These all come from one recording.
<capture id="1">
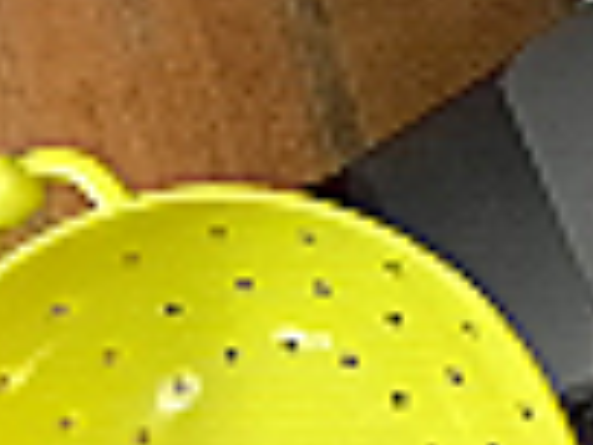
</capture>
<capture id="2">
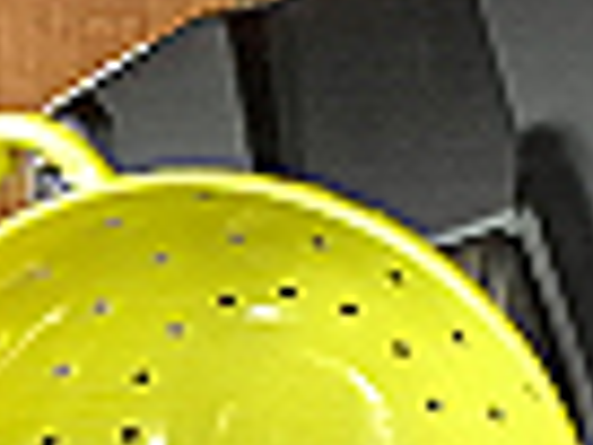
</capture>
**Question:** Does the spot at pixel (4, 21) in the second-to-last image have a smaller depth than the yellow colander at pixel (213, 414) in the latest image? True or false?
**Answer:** false

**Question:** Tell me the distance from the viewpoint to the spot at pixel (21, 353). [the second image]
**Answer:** 16.0 cm

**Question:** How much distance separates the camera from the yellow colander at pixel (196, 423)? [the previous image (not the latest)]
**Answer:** 15.7 cm

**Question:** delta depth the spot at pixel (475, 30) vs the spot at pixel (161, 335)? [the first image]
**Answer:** 64.6 cm

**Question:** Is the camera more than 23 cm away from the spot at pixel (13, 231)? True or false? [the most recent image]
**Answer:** false

